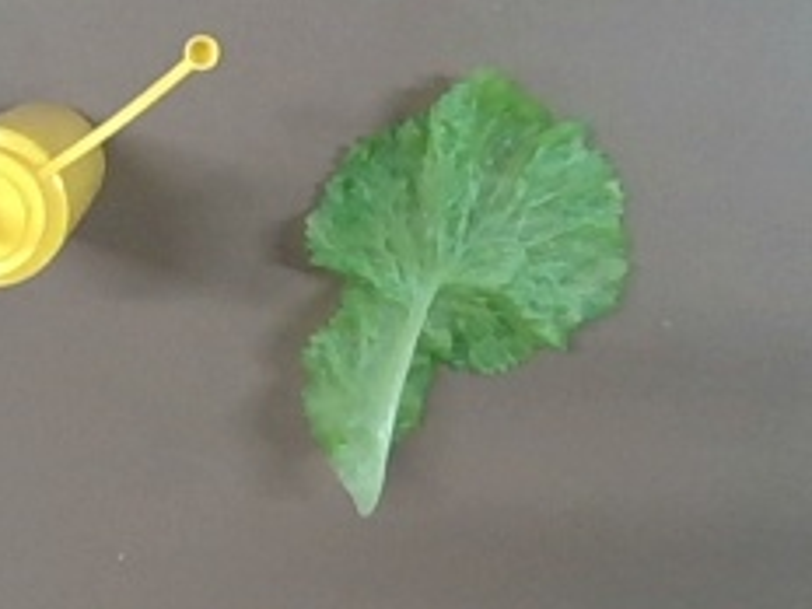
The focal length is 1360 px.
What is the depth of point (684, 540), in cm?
56.8
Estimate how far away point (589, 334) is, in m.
0.550
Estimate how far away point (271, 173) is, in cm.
53.7
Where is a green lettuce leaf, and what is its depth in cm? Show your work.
Pixel: (470, 218)
Endpoints: (309, 373), (587, 139)
Span in pixels = √((587 − 309)² + (373 − 139)²) = 363 px
Real span ≈ 14.1 cm
Distance from the camera = focal length × real span / span in pixels = 1360 × 14.1 / 363 = 52.8 cm
